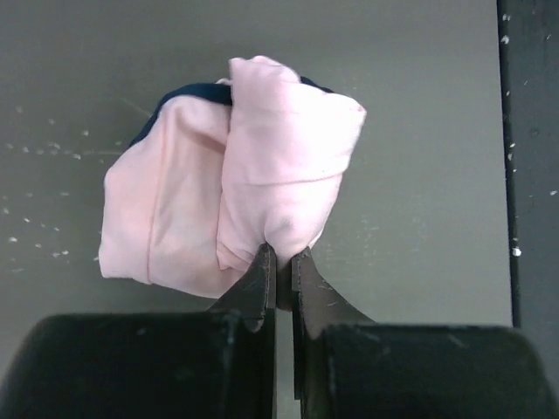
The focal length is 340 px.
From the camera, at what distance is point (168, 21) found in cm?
15.4

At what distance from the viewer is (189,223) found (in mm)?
136

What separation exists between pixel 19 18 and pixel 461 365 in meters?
0.205

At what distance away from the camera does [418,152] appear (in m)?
0.162

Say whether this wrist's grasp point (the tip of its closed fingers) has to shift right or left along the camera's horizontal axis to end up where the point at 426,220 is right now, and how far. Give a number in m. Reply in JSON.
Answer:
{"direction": "right", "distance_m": 0.068}

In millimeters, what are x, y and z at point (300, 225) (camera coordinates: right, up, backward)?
(6, -6, -123)

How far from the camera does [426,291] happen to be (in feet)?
0.543

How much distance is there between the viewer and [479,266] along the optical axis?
166 mm

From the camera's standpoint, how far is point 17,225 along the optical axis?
6.08 inches

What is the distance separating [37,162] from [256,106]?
10.9 centimetres

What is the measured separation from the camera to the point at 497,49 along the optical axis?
0.162 metres

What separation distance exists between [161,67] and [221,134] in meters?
0.051

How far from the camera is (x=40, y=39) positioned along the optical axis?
151mm

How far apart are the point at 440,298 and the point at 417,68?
4.39 inches

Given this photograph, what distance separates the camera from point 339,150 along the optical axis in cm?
12.2

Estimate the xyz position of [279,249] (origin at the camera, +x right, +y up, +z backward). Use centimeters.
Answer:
(-0.2, -1.4, -12.6)

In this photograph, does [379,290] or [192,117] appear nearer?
[192,117]

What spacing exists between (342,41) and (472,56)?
0.063m

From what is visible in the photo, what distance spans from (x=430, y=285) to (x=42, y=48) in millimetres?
211

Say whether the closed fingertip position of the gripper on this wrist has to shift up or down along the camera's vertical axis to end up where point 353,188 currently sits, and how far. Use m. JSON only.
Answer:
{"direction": "up", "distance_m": 0.029}

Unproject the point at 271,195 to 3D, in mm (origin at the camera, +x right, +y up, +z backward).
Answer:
(-5, 5, -123)

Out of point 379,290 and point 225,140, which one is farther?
point 379,290

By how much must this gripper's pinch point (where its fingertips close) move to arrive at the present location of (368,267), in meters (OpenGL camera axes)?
(0.039, -0.008, -0.014)

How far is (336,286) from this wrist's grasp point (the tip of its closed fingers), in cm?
3.3
